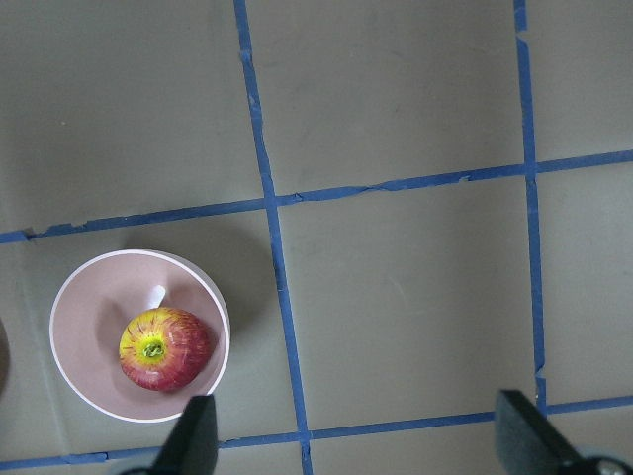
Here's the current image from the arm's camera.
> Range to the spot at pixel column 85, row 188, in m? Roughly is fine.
0.42 m.
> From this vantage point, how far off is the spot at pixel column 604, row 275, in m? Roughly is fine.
0.43 m.
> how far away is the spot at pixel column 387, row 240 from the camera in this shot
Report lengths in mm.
426 mm.
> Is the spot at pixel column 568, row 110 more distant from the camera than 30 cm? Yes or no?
Yes.
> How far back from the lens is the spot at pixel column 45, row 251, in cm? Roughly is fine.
44 cm.
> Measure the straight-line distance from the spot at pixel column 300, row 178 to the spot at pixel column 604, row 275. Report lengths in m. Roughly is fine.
0.30 m.
